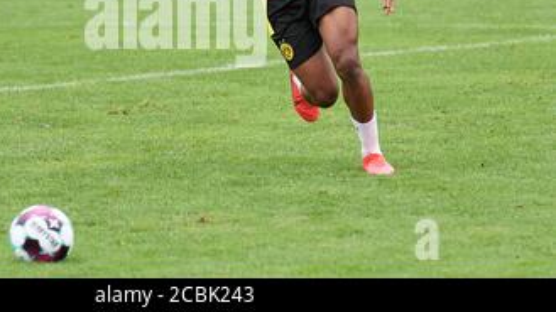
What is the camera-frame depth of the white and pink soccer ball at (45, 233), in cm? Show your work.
Opposite edges: (8, 233), (74, 233)
Real size across the line of sight ≈ 23.9 cm
Size in the image = 74 − 8 = 66 px
Focal length ≈ 2090 px
Depth = focal length × real size ÷ size in the image = 2090 × 23.9 ÷ 66 = 756.8 cm
